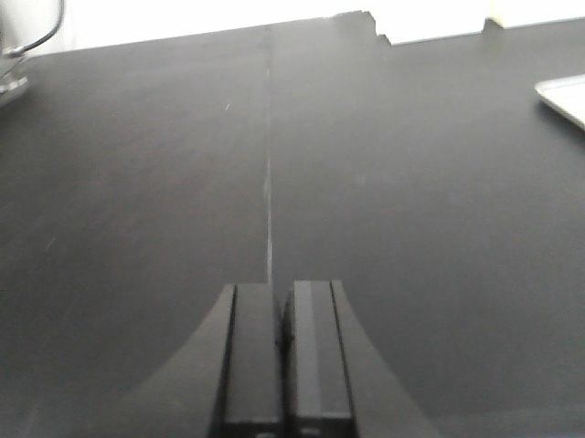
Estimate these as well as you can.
the surface at (187, 171) distance from lens: 17.2 inches
the surface at (100, 97) depth estimate: 24.8 inches
the surface at (521, 189)-the surface at (420, 159) closer to camera: the surface at (521, 189)
the surface at (76, 300) or the surface at (362, 189) farther away: the surface at (362, 189)
the surface at (73, 292) camera depth: 12.6 inches
Euclidean distance the surface at (521, 189) to the surface at (362, 189): 4.7 inches
